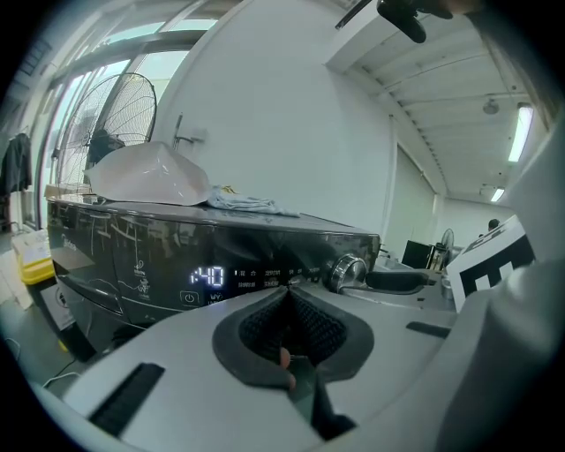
**The lit display at [207, 275] vs the dial at [346, 270]: is the first one nearer the camera? (yes/no)**
yes

**So how far away from us is pixel [330, 162] in this picture? Answer in centimetres.**
around 99.4 cm

**Depth check: is pixel [393, 146] in front of pixel [397, 250] from the camera's point of view? (yes/no)**
yes

**How far does pixel [302, 275] lie from the point of view of this shot? Answer in centimetres.**
around 14.7 cm

**Where along the depth axis is pixel [290, 281], counting from the camera? Answer in centimetres.**
around 14.1 cm

